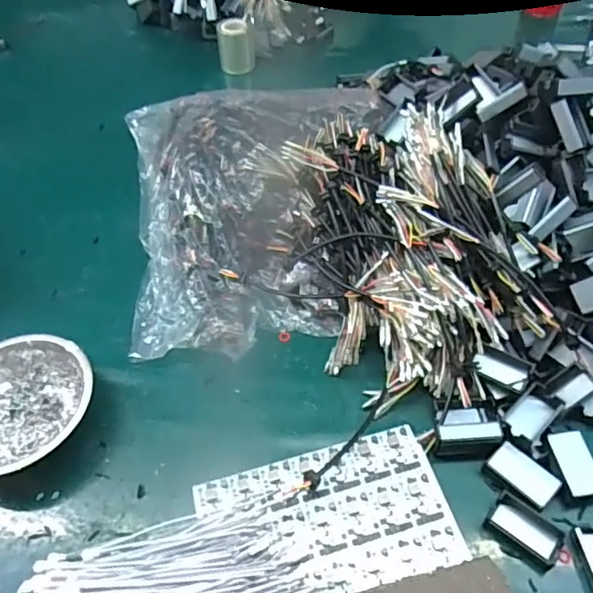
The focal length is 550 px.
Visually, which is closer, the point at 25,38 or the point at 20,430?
the point at 20,430

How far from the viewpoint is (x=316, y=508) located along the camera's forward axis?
40.3 cm

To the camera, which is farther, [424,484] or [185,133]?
[185,133]

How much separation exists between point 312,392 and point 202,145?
0.962ft

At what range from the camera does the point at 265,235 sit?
1.858ft

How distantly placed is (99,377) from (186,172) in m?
0.229

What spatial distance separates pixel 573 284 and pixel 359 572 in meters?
0.309

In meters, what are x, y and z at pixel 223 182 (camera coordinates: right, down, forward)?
(-0.076, -0.119, 0.572)

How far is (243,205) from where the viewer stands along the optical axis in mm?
564

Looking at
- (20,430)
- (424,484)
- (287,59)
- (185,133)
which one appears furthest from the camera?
(287,59)

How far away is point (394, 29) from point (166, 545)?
0.975m

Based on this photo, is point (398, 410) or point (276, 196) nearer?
point (398, 410)

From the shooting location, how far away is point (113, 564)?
387mm

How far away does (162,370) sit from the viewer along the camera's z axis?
512 millimetres

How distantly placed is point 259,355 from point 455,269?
0.195 m

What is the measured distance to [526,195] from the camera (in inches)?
19.57

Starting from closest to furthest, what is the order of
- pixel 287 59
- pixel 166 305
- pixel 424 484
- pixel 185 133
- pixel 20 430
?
pixel 424 484
pixel 20 430
pixel 166 305
pixel 185 133
pixel 287 59

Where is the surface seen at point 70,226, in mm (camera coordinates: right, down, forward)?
(-260, -81, 632)

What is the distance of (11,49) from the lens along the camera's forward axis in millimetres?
879

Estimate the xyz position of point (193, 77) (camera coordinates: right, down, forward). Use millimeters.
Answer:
(-165, -349, 875)

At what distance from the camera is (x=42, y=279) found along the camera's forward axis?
0.586m

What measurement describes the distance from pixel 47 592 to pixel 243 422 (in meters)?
0.188

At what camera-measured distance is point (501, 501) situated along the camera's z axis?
0.430 meters
